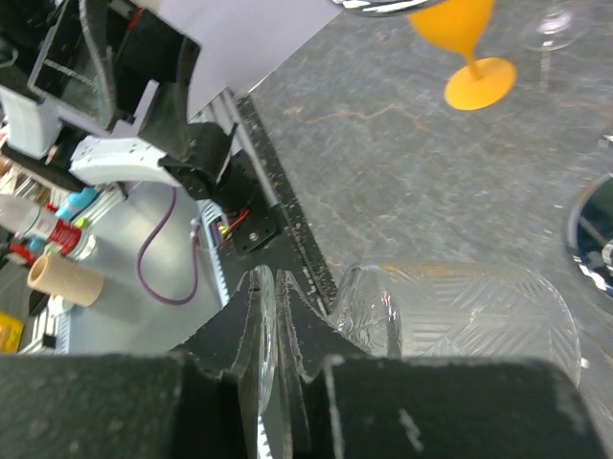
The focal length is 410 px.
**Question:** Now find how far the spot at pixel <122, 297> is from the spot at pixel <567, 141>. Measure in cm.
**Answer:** 65.4 cm

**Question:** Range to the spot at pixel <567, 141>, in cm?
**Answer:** 41.0 cm

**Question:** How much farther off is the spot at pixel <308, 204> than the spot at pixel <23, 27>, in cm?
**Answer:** 20.0 cm

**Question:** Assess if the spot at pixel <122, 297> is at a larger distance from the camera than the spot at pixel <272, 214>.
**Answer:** Yes

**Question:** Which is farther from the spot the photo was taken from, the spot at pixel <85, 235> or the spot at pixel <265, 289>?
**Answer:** The spot at pixel <85, 235>

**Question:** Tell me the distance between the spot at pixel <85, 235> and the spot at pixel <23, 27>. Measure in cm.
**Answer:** 52.2 cm

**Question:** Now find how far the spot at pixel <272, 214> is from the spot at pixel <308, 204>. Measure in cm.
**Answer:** 5.6 cm

